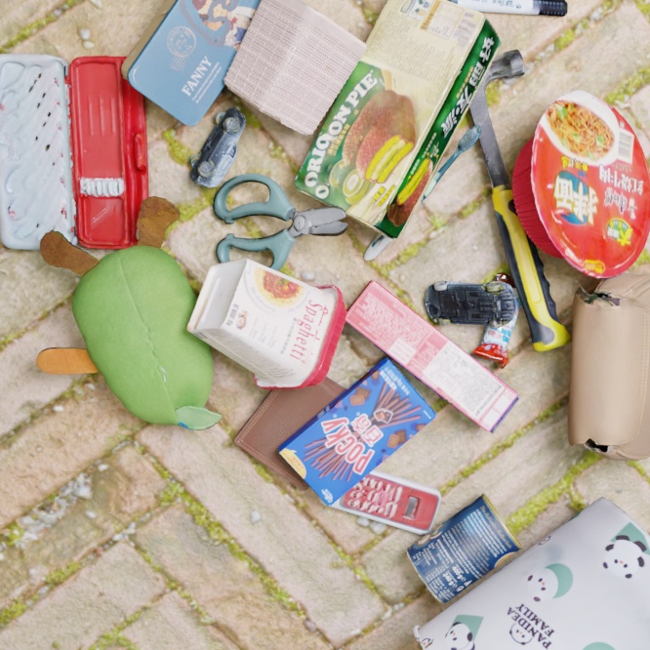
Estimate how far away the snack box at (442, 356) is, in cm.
98.7
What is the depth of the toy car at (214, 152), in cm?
95.3
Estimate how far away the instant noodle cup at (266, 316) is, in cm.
91.6
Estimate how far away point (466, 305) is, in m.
0.966
